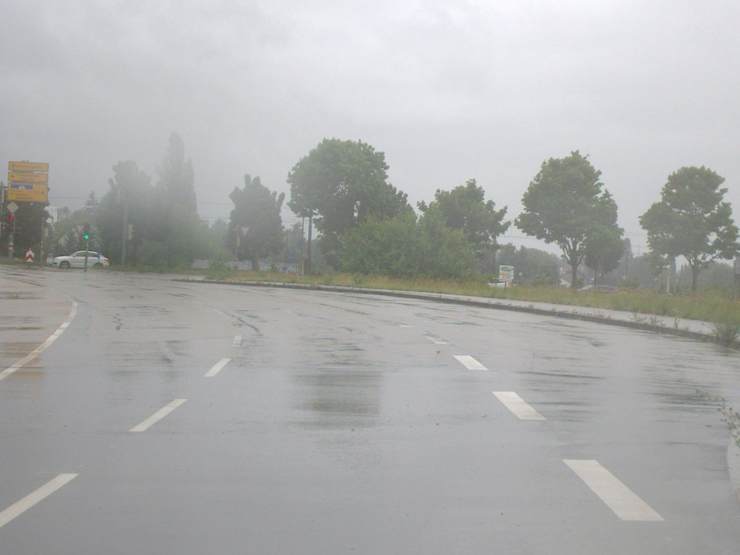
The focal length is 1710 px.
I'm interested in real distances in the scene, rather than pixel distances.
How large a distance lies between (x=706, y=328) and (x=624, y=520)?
92.3ft

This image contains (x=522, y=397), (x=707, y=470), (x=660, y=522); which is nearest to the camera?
(x=660, y=522)

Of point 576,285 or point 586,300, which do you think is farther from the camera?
point 576,285

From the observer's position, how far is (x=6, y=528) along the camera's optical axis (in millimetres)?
9252

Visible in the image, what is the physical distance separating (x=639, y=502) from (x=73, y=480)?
3662 mm

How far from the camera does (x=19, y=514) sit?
31.5 feet

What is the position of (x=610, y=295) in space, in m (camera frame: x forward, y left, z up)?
(54.05, -7.60, -0.57)

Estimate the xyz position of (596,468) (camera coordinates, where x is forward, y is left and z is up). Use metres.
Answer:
(12.36, -1.64, -1.38)

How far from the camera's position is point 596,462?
12.7m

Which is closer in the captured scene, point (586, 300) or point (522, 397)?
point (522, 397)

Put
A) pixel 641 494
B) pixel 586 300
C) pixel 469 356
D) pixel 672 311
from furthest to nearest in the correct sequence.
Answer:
pixel 586 300 > pixel 672 311 > pixel 469 356 > pixel 641 494

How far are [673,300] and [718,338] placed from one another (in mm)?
10079

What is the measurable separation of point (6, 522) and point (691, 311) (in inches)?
1448

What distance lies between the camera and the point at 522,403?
17.7m

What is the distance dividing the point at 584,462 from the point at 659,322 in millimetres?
28367

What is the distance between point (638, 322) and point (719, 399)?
1176 inches

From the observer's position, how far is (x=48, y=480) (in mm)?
11177

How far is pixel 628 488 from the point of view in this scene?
11.2m

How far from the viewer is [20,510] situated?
9.85 metres

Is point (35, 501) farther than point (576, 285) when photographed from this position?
No

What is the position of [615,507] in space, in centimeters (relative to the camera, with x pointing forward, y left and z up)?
(1054, -151, -141)

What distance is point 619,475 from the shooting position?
38.8 ft

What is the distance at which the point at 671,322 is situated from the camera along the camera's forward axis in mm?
39629
